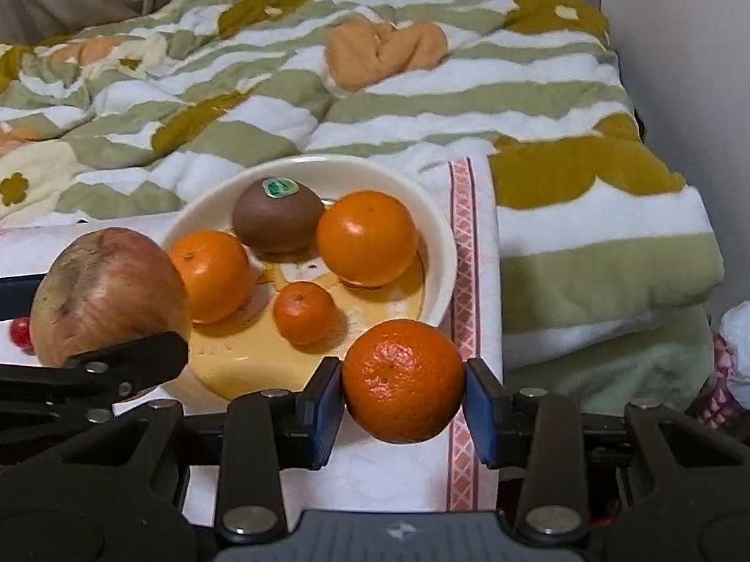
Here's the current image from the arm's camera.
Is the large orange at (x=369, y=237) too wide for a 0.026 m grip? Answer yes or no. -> yes
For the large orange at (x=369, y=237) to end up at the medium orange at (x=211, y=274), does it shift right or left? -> left
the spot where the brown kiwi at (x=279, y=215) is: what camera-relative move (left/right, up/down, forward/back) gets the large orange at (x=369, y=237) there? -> 0.058 m to the left, 0.015 m up and 0.030 m forward
